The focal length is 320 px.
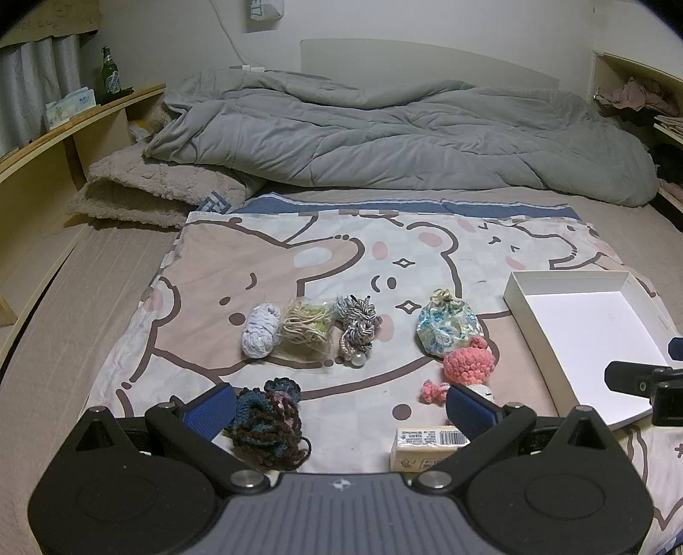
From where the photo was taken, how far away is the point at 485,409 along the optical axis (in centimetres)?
10.3

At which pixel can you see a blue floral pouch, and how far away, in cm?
(448, 328), 39.1 cm

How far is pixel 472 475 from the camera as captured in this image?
0.061 m

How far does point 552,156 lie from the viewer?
2.505ft

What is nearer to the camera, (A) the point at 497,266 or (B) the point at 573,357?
(B) the point at 573,357

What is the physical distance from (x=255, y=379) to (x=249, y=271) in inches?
8.75

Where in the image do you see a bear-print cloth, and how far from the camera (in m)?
[273,264], 0.539 m

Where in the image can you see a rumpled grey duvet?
[384,133]

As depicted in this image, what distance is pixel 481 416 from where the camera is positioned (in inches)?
4.10

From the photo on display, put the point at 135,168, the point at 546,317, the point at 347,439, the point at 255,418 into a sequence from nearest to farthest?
the point at 255,418 → the point at 347,439 → the point at 546,317 → the point at 135,168

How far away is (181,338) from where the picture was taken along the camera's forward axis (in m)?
0.421

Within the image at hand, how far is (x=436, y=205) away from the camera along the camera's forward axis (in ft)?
2.277

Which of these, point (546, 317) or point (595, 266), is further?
point (595, 266)

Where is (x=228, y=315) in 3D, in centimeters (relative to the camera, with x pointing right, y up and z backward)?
(-16.9, -0.7, -45.7)

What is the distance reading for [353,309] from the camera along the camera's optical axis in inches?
16.33

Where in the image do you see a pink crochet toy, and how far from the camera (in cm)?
[468, 363], 33.3 cm

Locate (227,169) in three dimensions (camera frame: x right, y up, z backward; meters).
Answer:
(-0.285, 0.357, -0.712)

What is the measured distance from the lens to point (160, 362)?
15.19 inches

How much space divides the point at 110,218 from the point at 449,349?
88.5cm

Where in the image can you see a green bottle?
[109, 71]

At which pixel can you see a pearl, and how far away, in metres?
(358, 359), 0.387 metres

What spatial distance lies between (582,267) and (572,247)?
82mm

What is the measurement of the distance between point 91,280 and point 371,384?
0.612 metres
